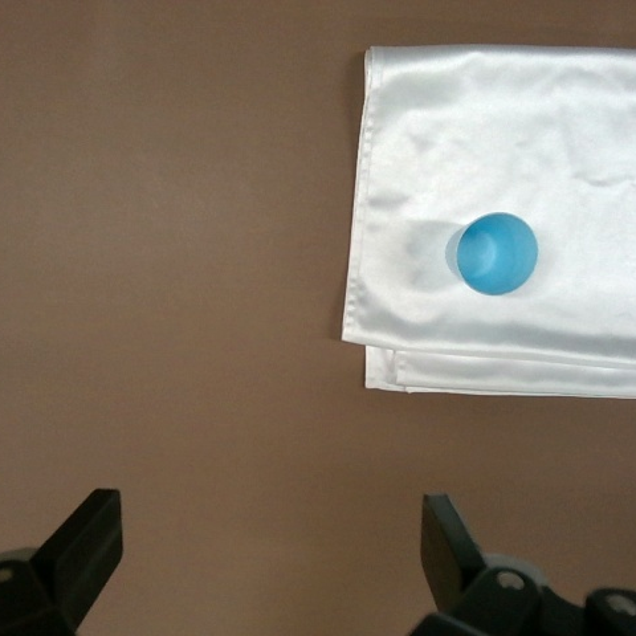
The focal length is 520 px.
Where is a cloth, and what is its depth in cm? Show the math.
Pixel: (566, 211)
Edges: (532, 394), (541, 51)
Size in pixels = √((541 − 532)² + (394 − 51)²) = 343 px
True size ≈ 35.7 cm
Depth = focal length × true size ÷ size in pixels = 520 × 35.7 ÷ 343 = 54.1 cm
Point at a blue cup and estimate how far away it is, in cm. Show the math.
Pixel: (497, 252)
Edges: (456, 254), (537, 254)
Size in pixels = 537 − 456 = 81 px
True size ≈ 7.2 cm
Depth = focal length × true size ÷ size in pixels = 520 × 7.2 ÷ 81 = 46.2 cm
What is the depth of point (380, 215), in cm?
54.8
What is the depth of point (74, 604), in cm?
12.3
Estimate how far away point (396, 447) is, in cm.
58.4
